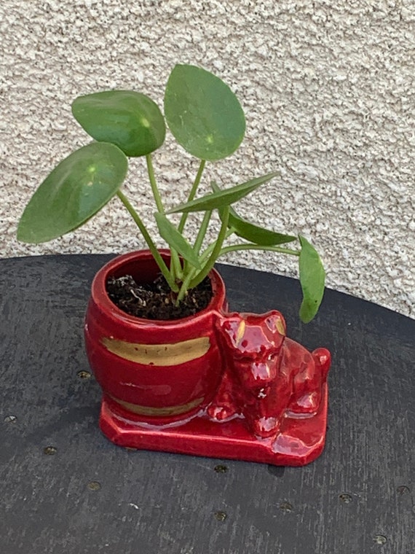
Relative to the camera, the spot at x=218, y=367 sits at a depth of 62.2 centimeters.
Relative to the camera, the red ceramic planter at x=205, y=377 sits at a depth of 61.9 centimeters.
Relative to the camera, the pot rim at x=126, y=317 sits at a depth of 60.2 centimeters.
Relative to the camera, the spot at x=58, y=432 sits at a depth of 63.8 centimeters.
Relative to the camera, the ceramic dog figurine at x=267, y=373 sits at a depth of 60.9 centimeters.
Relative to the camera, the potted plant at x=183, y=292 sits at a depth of 61.4 centimeters.
